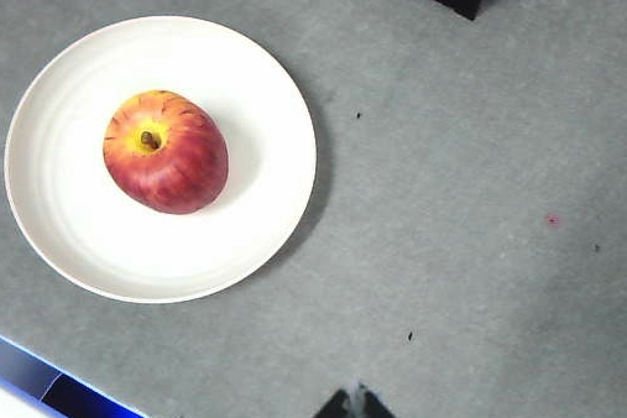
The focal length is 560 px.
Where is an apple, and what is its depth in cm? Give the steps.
Pixel: (167, 151)
Edges: (136, 199), (198, 106)
Span in the image = sqrt((198 - 136)^2 + (199 - 106)^2) = 112 px
Real span ≈ 6.6 cm
Distance = focal length * real span / span in the image = 560 * 6.6 / 112 = 33.0 cm
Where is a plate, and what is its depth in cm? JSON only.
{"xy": [250, 209], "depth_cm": 38.5}
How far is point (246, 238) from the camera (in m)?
0.38
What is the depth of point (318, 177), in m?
0.40
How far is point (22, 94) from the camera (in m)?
0.39
